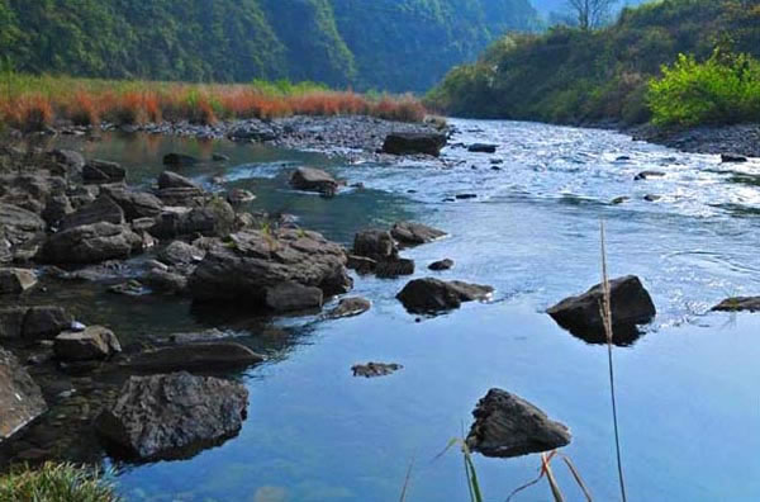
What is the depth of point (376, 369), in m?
6.375
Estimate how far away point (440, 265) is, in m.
9.688
